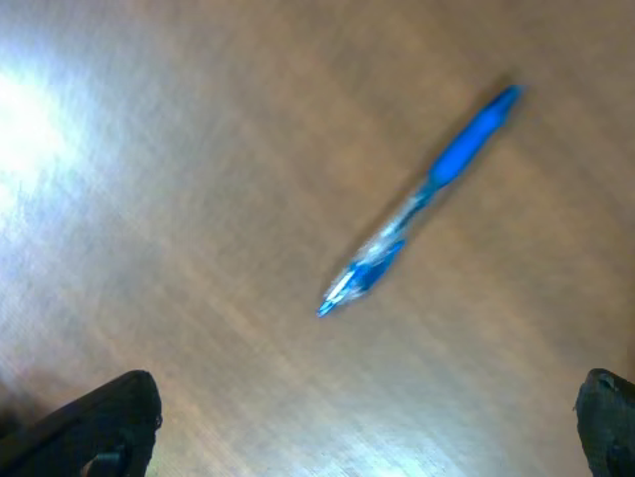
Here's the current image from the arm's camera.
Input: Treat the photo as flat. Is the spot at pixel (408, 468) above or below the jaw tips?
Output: The spot at pixel (408, 468) appears below the jaw tips in the photo.
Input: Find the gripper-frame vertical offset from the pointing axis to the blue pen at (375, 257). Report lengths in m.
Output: The gripper should go 0.030 m down.
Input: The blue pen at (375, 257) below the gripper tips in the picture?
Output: No.
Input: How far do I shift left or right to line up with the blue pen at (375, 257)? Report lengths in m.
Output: Something like 0.001 m right.
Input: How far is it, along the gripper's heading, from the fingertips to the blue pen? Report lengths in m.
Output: 0.117 m or so.
